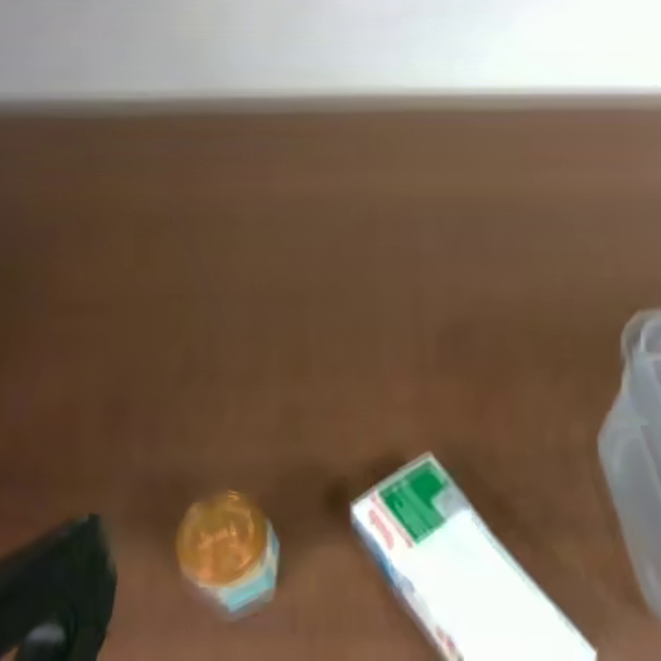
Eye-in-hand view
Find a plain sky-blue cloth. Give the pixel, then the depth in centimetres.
Plain sky-blue cloth not visible

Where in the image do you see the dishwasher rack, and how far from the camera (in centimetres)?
Not in view

